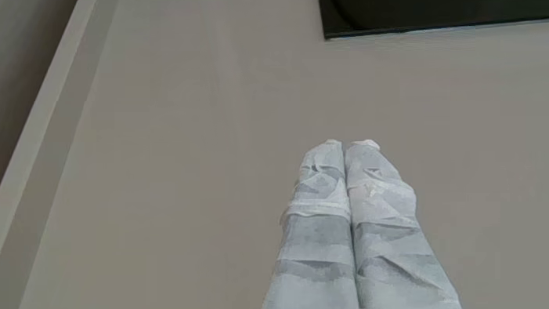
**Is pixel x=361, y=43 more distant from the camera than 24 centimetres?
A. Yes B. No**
A

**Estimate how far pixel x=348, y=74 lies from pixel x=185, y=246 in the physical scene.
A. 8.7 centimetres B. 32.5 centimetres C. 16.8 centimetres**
C

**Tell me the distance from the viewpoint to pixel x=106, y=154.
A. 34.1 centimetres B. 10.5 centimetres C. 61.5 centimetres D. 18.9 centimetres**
A

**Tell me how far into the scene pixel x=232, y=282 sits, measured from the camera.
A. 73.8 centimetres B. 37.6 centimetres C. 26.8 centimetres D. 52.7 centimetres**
C

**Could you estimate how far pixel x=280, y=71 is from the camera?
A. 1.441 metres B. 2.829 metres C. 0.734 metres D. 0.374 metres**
D

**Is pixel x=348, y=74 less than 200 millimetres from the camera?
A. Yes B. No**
B

